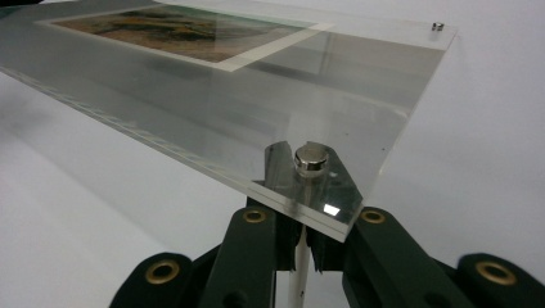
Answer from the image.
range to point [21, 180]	20.0 cm
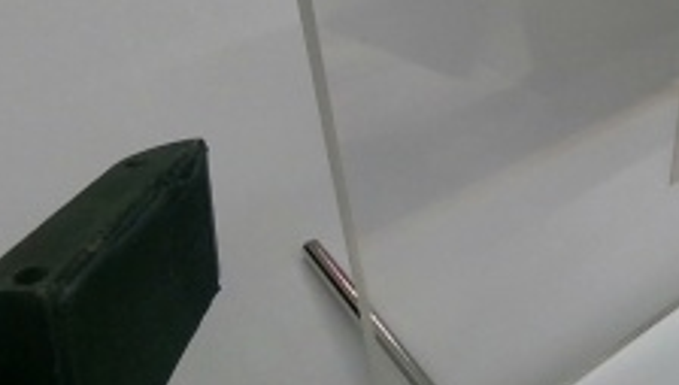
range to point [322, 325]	17.6 cm
